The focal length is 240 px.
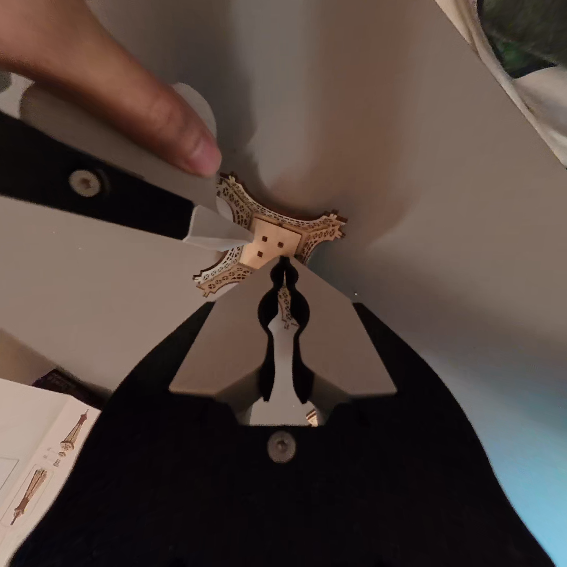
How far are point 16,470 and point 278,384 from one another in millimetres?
243

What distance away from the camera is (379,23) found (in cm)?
11.4

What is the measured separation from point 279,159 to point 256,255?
0.060m

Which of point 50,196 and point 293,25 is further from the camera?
point 293,25

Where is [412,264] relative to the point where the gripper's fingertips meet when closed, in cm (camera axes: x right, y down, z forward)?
(8.5, 0.2, 0.3)

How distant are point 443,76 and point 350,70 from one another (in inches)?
1.81

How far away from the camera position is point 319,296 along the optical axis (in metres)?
0.100

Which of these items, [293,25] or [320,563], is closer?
[320,563]

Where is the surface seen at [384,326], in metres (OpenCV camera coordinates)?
(0.036, 0.015, 0.086)

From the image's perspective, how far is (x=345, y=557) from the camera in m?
0.037

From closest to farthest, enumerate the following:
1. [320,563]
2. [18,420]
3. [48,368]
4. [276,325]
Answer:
[320,563] → [276,325] → [18,420] → [48,368]

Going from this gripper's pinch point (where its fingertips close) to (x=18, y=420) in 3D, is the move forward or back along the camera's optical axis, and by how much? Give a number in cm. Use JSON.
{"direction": "forward", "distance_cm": 5.9}

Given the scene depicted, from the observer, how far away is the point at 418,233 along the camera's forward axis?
0.148m

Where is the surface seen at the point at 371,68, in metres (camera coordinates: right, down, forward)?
(0.044, -0.109, 0.121)

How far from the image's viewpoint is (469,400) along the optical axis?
19.1 cm

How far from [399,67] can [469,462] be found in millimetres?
163

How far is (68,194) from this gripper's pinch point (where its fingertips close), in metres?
0.111

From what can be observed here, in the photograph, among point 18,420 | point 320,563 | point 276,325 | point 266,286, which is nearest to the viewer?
point 320,563

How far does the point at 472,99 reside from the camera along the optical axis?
4.74 inches

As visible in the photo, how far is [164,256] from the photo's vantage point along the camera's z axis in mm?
176

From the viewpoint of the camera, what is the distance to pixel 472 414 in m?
0.196

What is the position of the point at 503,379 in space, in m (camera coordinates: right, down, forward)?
(0.166, 0.072, 0.180)

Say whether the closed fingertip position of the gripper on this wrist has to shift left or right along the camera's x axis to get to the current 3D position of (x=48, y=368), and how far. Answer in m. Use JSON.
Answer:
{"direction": "left", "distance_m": 0.238}

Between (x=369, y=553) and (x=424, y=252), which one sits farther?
(x=424, y=252)

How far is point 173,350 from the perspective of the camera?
3.00 inches

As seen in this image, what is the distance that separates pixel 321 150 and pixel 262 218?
0.052 metres

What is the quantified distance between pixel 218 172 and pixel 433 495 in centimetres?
16.5
